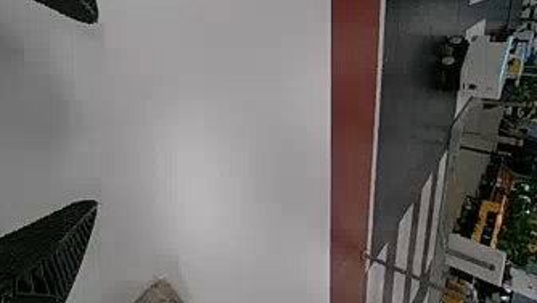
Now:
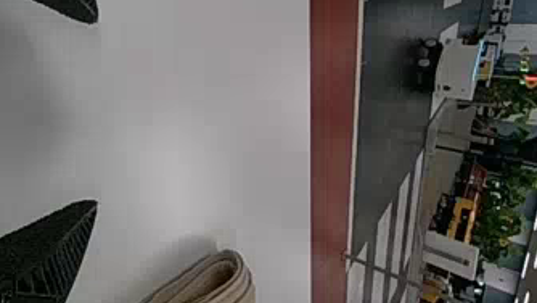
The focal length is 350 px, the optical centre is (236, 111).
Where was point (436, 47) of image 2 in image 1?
[461, 45]
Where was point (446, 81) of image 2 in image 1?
[471, 79]
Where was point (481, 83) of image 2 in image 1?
[510, 81]
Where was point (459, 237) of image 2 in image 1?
[484, 241]
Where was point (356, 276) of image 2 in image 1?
[375, 276]
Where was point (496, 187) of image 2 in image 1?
[525, 190]
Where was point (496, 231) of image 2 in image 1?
[524, 236]
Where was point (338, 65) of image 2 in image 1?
[359, 63]
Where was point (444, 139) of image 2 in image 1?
[469, 139]
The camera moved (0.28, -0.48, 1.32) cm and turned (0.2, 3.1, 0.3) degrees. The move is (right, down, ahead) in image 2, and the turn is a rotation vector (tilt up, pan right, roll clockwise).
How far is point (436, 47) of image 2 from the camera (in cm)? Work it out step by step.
Match in image 1: (461, 45)
Lens distortion: small
Corrected for the turn = (461, 45) rotated by (-0.2, -3.1, -0.3) degrees = (435, 47)
Disparity in x = 435 - 436 = -1 px, too small to triangulate
Depth ~ 446.9 cm
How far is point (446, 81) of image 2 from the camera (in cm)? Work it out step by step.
Match in image 1: (471, 79)
Lens distortion: small
Corrected for the turn = (471, 79) rotated by (-0.2, -3.1, -0.3) degrees = (444, 80)
Disparity in x = 444 - 446 = -2 px, too small to triangulate
Depth ~ 419.0 cm
